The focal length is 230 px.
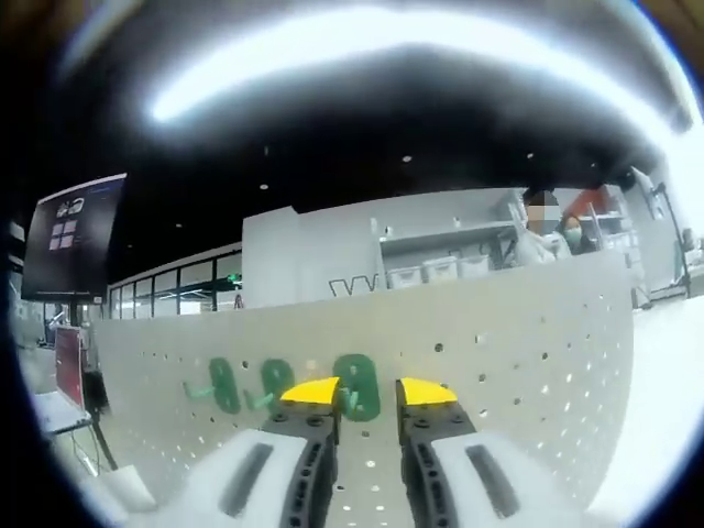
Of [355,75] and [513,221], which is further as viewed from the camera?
[513,221]

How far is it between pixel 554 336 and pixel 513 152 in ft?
10.32

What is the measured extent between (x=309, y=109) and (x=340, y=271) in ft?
5.80

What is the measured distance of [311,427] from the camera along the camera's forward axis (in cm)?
6.7

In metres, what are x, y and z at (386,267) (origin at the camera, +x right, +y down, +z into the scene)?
(0.225, -0.023, 2.549)

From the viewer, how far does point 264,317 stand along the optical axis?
0.14m

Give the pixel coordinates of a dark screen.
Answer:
(75,226)

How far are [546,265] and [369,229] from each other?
2703 millimetres

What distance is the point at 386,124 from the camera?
1.88 meters

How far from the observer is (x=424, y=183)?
2.75 meters

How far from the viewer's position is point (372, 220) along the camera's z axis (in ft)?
7.13

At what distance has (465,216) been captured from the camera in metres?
2.75

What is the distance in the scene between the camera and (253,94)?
51.17 inches

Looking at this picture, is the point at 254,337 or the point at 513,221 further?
the point at 513,221

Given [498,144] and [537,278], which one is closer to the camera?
[537,278]

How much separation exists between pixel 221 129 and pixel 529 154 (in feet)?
11.76

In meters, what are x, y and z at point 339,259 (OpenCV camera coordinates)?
(-0.314, -0.128, 2.719)

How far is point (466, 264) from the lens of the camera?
2004mm
